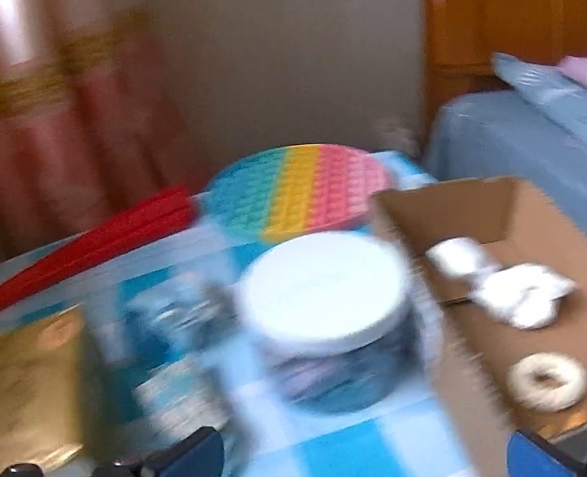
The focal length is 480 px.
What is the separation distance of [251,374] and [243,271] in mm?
120

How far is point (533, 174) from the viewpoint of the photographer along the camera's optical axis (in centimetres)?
81.4

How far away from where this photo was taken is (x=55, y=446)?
0.218m

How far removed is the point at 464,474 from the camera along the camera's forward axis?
9.09 inches

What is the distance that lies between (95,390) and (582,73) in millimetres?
1050

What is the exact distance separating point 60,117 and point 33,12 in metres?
0.137

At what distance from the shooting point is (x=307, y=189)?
0.509 m

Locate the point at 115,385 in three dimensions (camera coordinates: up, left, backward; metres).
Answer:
(-0.102, 0.135, -0.327)

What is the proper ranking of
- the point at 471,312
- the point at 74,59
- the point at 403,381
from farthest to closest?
the point at 74,59, the point at 471,312, the point at 403,381

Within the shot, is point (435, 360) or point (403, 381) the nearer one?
point (435, 360)

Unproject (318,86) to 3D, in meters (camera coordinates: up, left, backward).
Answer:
(0.396, -0.056, -1.208)

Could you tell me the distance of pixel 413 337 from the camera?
0.948 ft

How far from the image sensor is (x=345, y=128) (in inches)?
50.69

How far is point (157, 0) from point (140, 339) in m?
0.909

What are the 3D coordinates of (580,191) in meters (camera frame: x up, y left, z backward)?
(0.096, -0.473, -0.701)

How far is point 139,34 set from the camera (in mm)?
892

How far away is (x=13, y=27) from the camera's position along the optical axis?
44.0 centimetres

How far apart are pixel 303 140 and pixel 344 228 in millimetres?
865

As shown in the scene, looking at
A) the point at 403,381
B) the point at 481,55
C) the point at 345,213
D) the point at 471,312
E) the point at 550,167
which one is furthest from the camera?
the point at 481,55

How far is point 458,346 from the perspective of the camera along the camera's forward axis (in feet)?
0.733

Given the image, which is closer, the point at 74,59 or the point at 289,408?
the point at 289,408

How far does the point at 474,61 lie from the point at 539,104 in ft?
0.651
